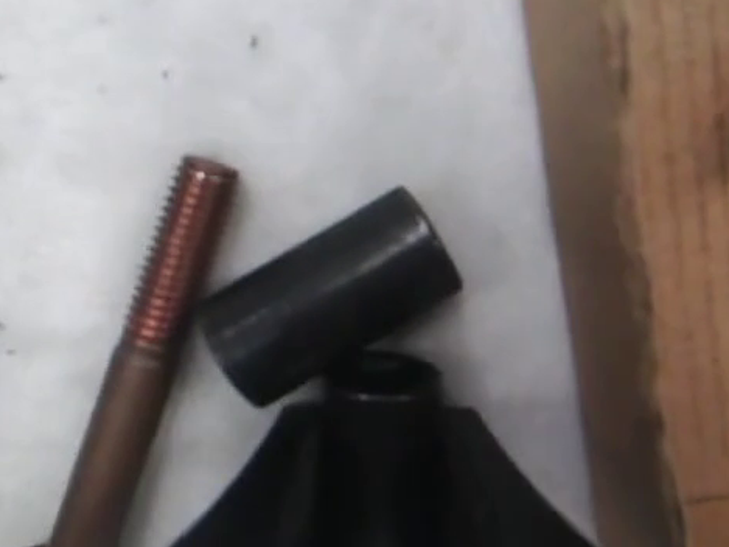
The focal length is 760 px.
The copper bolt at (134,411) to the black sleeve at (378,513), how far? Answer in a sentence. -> I get 0.038 m.
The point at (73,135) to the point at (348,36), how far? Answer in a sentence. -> I get 0.043 m.
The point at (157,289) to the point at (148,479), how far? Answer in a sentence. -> I get 0.037 m.
